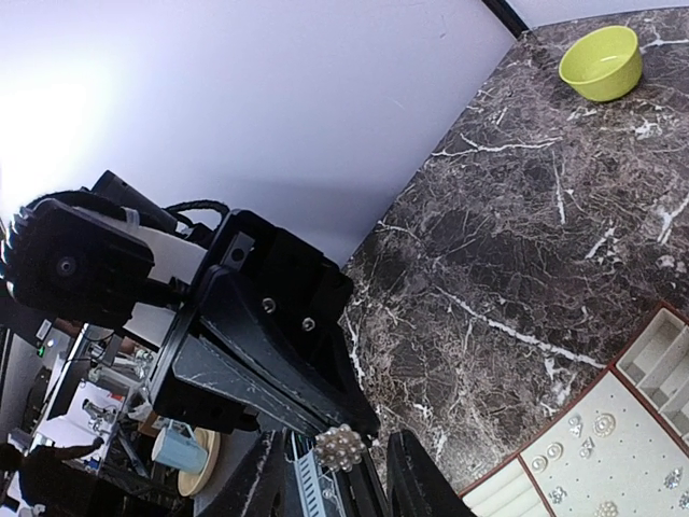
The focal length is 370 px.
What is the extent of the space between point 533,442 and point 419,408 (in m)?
0.151

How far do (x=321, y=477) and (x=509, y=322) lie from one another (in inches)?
11.36

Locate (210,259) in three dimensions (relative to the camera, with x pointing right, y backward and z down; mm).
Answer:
(-56, -160, 0)

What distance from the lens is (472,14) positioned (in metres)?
0.611

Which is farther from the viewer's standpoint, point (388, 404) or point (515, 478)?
point (388, 404)

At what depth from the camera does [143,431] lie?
76.7 centimetres

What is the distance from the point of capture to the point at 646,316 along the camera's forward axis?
0.206 meters

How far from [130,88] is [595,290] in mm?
725

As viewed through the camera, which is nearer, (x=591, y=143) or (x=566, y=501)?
(x=566, y=501)

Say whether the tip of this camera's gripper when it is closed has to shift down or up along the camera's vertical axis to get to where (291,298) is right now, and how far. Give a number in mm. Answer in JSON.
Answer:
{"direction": "up", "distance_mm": 34}

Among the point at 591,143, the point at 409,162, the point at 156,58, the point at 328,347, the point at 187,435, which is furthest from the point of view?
the point at 187,435

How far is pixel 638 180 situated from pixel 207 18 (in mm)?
671

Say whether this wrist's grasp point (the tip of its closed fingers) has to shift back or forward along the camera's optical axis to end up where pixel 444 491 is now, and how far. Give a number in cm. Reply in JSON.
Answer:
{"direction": "back", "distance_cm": 3.1}

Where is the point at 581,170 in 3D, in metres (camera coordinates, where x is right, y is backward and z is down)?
(0.267, -0.329, -0.095)

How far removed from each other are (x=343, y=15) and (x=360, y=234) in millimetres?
424

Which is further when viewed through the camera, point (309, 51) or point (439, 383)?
point (309, 51)

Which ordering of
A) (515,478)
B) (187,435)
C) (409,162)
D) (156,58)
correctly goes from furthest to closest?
(187,435), (409,162), (156,58), (515,478)

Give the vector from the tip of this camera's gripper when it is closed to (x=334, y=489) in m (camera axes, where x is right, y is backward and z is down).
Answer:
(0.000, -0.277, 0.214)

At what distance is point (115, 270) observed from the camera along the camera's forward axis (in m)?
0.113

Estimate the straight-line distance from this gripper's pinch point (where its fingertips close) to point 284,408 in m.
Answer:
0.021

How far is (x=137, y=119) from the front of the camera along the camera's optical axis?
1.842 ft

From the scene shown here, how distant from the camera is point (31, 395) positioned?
10.958 ft

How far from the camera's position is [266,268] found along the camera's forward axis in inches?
6.54

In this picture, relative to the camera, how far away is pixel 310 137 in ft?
2.106

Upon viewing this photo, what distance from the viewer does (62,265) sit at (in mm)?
98

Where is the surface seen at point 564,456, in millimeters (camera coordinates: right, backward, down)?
(153, -188, 131)

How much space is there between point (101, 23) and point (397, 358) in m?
0.736
